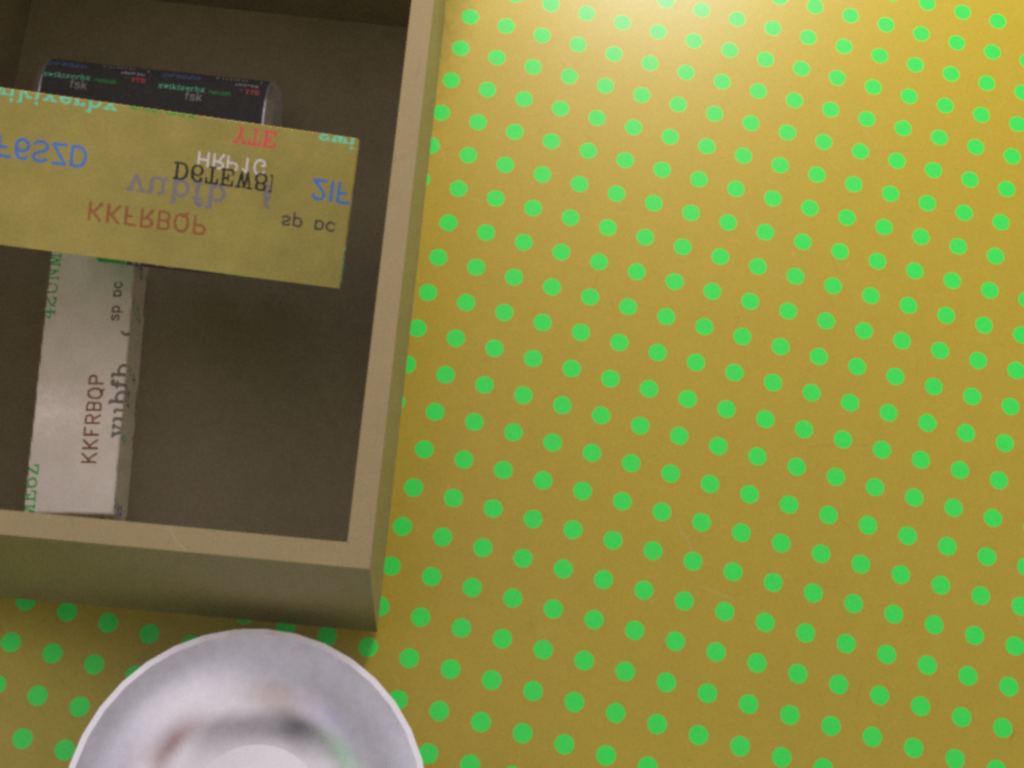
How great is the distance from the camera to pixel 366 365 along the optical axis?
88.6 centimetres

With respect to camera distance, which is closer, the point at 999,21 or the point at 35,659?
the point at 35,659

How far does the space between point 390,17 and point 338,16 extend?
0.106 ft

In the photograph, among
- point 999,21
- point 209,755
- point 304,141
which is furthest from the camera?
point 999,21

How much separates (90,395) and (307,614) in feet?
0.542

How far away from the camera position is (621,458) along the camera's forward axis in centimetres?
88.1

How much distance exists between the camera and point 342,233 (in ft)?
2.472

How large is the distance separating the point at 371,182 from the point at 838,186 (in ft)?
0.922

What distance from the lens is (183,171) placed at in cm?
74.0

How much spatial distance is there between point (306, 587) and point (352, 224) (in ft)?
0.851

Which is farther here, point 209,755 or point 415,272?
point 415,272

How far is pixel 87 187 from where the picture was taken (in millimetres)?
735

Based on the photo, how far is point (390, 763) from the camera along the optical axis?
79.4 centimetres

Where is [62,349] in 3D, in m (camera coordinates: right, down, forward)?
(-0.241, -0.018, 0.837)

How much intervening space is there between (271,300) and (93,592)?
0.198m

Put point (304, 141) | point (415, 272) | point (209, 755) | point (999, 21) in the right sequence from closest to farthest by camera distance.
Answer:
point (304, 141)
point (209, 755)
point (415, 272)
point (999, 21)

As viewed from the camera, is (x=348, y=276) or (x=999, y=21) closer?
(x=348, y=276)

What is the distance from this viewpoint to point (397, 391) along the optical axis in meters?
0.798

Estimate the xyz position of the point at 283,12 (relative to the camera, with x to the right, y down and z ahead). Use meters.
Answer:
(-0.139, -0.226, 0.950)

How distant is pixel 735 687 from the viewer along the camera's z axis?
845mm

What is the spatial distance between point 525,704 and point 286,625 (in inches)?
5.32

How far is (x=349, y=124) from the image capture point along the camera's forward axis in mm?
932

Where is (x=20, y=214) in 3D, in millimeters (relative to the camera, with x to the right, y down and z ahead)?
(-231, -80, 734)
